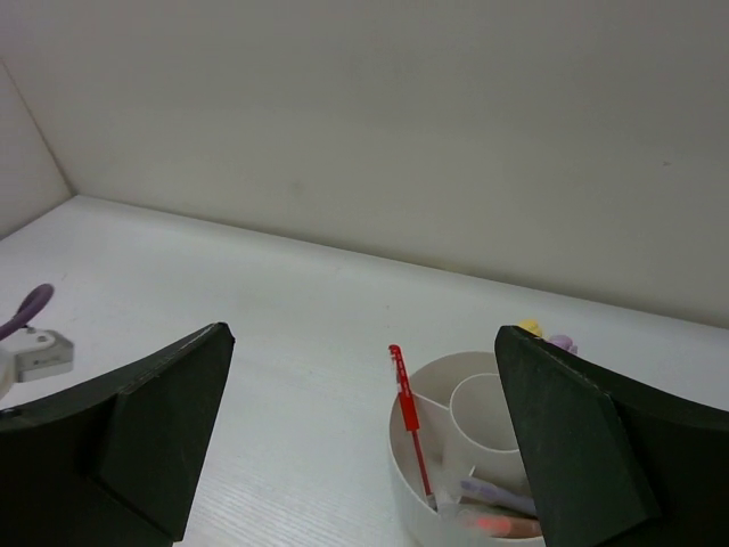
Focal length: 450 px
For this image, determine the depth of the spot at pixel <556, 523>.
A) 35.0cm
B) 18.9cm
C) 5.5cm
D) 10.2cm
Answer:
D) 10.2cm
How far is the spot at pixel <121, 258> from where the picture was taken?
A) 68.3cm
B) 34.4cm
C) 135.7cm
D) 269.5cm
Answer:
A) 68.3cm
Report the depth value at the spot at pixel <236, 259>.
A) 130.4cm
B) 256.8cm
C) 33.6cm
D) 66.2cm
Answer:
D) 66.2cm
Depth estimate for the spot at pixel <63, 530>, please.
A) 7.1cm
B) 11.7cm
Answer:
A) 7.1cm
i need the depth for the spot at pixel <477, 101>
A) 26.9cm
B) 80.8cm
C) 140.0cm
D) 46.7cm
Answer:
D) 46.7cm
Roughly how far is the spot at pixel <236, 259> from the spot at pixel <121, 258> in the actual scene?
A) 29.0cm
B) 18.5cm
Answer:
B) 18.5cm
